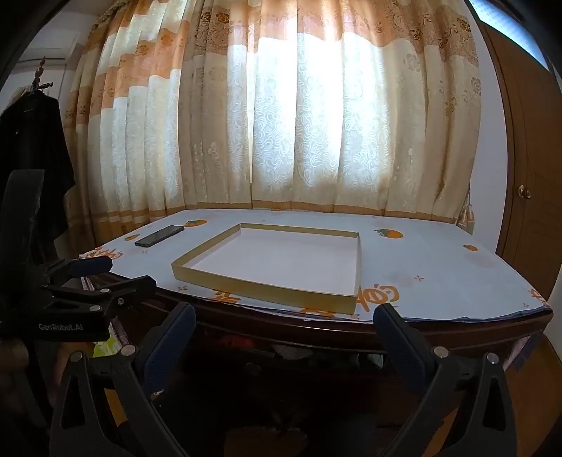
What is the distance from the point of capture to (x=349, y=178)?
2.262 feet

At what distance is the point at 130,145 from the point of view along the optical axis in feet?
2.466

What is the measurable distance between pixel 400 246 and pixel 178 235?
58.3 cm

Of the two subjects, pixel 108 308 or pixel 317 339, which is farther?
pixel 317 339

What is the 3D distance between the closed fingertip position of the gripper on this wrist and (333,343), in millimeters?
154

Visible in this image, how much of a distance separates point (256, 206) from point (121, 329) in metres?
0.674

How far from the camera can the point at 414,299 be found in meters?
0.259

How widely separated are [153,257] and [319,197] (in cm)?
57.1

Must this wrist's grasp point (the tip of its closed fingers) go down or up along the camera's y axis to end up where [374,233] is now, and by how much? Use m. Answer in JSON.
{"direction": "up", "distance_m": 0.058}

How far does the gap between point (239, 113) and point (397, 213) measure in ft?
2.231

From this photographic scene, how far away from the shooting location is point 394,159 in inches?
24.34

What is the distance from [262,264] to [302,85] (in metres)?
0.609

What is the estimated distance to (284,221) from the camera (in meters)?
0.660

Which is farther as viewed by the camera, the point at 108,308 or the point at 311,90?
the point at 311,90

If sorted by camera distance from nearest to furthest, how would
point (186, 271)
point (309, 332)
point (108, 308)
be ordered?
1. point (108, 308)
2. point (309, 332)
3. point (186, 271)

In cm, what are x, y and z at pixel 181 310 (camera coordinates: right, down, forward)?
(-4.9, 3.2, 9.0)

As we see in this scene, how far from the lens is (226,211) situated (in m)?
0.812

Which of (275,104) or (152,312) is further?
(275,104)

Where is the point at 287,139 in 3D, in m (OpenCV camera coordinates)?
(0.010, -0.355, 0.683)

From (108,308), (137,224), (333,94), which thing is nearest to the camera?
(108,308)

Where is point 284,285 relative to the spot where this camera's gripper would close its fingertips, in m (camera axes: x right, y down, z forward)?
(-0.001, 0.029, 0.192)

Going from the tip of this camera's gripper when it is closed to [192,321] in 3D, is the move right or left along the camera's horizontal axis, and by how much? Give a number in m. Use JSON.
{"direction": "left", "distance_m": 0.048}

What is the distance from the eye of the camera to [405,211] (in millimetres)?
684

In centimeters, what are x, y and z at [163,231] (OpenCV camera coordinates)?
(-36.6, -3.1, 57.6)

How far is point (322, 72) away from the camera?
55.3 cm

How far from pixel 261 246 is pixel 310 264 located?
132mm

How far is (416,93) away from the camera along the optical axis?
1.591 ft
